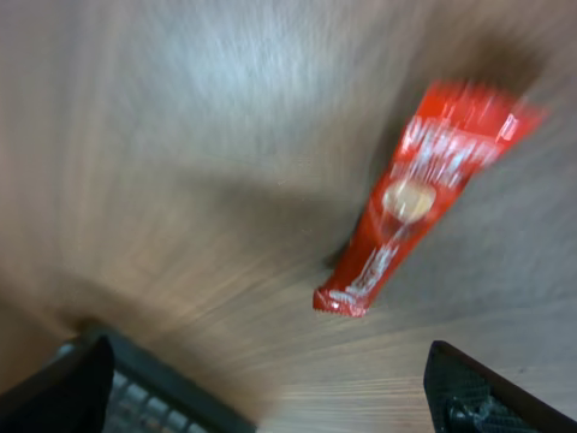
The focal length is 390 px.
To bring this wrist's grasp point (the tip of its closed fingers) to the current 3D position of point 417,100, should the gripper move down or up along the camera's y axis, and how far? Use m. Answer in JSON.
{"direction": "up", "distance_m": 0.074}

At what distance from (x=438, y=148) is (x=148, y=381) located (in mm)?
548

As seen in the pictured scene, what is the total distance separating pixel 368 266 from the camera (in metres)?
0.188

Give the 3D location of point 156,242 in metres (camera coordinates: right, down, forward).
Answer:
(-0.099, 0.019, 0.287)

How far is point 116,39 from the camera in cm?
16.4

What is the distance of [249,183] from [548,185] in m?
0.125

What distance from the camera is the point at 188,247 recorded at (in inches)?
10.69

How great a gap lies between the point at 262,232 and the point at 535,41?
0.500 feet

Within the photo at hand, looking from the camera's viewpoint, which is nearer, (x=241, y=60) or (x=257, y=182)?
(x=241, y=60)

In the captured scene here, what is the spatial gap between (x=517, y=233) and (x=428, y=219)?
0.112 feet

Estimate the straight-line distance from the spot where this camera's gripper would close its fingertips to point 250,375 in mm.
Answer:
363

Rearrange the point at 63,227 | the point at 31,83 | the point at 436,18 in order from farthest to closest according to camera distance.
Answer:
1. the point at 63,227
2. the point at 31,83
3. the point at 436,18

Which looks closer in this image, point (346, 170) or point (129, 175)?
point (346, 170)

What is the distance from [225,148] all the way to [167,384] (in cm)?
48.3

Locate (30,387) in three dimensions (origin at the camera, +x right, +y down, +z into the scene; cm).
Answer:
(-4.5, 3.0, 6.5)

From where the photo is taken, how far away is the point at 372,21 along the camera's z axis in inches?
4.75

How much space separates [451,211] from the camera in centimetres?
16.1

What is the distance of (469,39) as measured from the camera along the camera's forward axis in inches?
4.50

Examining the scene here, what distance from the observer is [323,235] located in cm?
20.4

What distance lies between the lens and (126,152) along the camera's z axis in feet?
0.724

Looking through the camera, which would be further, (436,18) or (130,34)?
(130,34)

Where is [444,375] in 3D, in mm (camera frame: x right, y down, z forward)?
(34, 35, 87)

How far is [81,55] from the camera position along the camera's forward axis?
180 mm

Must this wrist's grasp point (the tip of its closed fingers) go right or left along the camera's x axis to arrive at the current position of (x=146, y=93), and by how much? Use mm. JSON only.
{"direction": "left", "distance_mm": 63}

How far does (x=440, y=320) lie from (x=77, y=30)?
231 millimetres

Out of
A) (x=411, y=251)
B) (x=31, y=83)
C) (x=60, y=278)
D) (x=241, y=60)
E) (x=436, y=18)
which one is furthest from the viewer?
(x=60, y=278)

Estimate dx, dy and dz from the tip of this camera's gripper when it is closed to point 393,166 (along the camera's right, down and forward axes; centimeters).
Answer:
(4.4, -5.3, 5.4)
